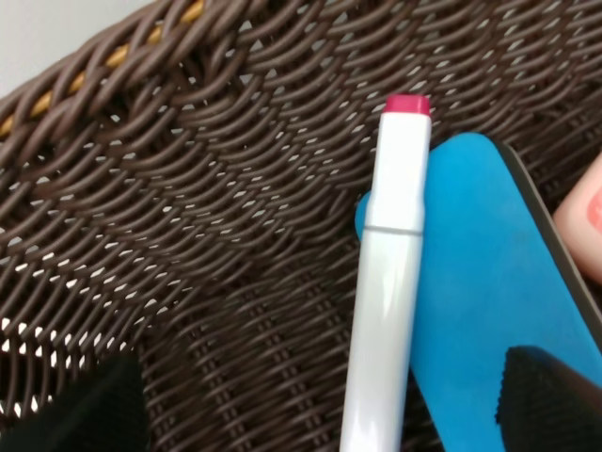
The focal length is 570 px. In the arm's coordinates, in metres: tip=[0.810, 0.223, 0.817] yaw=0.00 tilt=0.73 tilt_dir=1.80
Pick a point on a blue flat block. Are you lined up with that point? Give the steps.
Blue flat block: pixel (480, 283)
Where the gripper would land if lowered vertically: (340, 374)
Gap right in the picture: about 0.037 m
Gap up in the picture: about 0.022 m
Picture right, in the arm's axes = (cos(yaw), sin(yaw)) = (cos(0.00), sin(0.00)) = (1.000, 0.000)
Picture up, in the arm's axes = (-sin(yaw), cos(yaw)) = (0.000, 1.000)
Move = gap right * picture right + gap up * picture up = 0.037 * (1.000, 0.000) + 0.022 * (0.000, 1.000) = (0.037, 0.022) m
Goal = tip + move = (0.810, 0.223) + (0.037, 0.022) = (0.847, 0.245) m
Length of the move = sqrt(0.037^2 + 0.022^2) = 0.043 m
Lined up (within 0.02 m)? 0.043 >= 0.02, so no
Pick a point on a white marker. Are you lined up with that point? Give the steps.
White marker: pixel (390, 283)
Where the gripper would land if lowered vertically: (340, 374)
Gap right in the picture: about 0.015 m
Gap up in the picture: about 0.022 m
Picture right, in the arm's axes = (cos(yaw), sin(yaw)) = (cos(0.00), sin(0.00)) = (1.000, 0.000)
Picture up, in the arm's axes = (-sin(yaw), cos(yaw)) = (0.000, 1.000)
Move = gap right * picture right + gap up * picture up = 0.015 * (1.000, 0.000) + 0.022 * (0.000, 1.000) = (0.015, 0.022) m
Goal = tip + move = (0.810, 0.223) + (0.015, 0.022) = (0.825, 0.245) m
Length of the move = sqrt(0.015^2 + 0.022^2) = 0.027 m
Lined up (within 0.02 m)? 0.027 >= 0.02, so no
